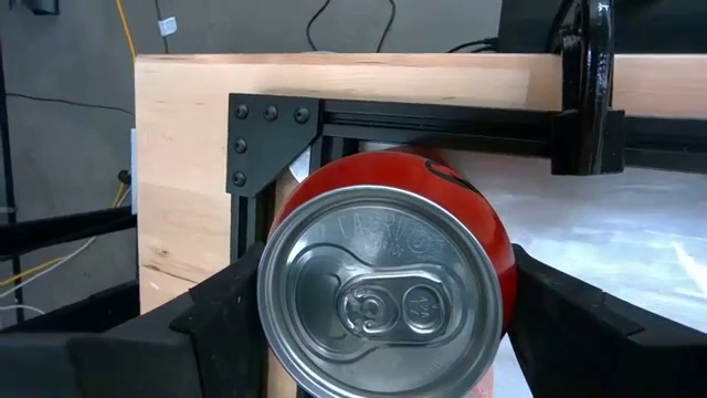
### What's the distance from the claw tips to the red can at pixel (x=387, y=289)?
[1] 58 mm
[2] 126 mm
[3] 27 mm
[3]

